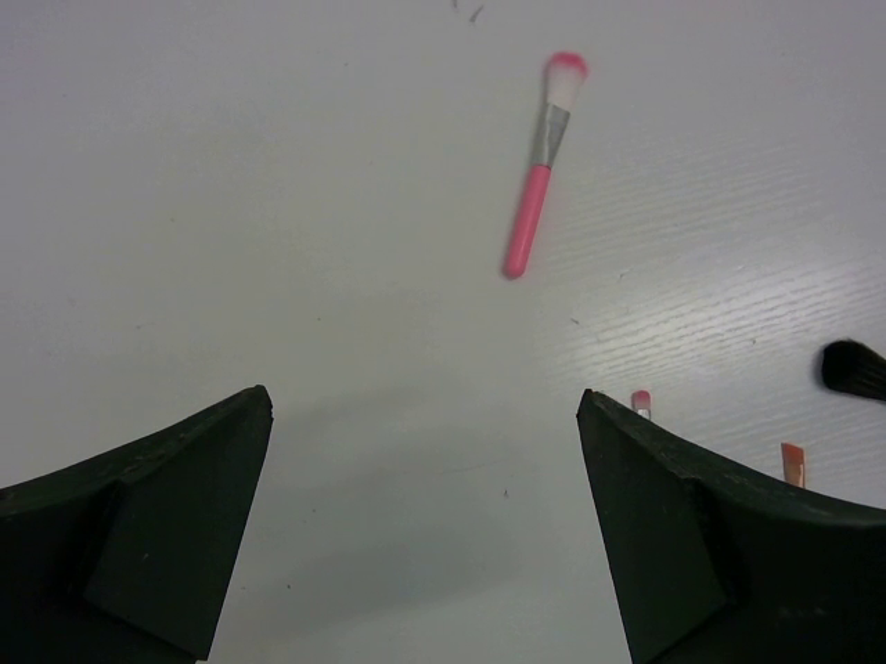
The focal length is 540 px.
If a tape measure were stretched from the small pink brush at (568, 69) to the black brush at (853, 370), which way would it unroll in the image, right or left?
Right
Scanning this photo from bottom to top, which of the black brush at (853, 370) or the small pink brush at (568, 69) do you reach last?
The small pink brush
Splitting the image with a vertical line between the small pink brush at (568, 69) and the black brush at (853, 370), is the black brush at (853, 370) in the left or right part?
Right
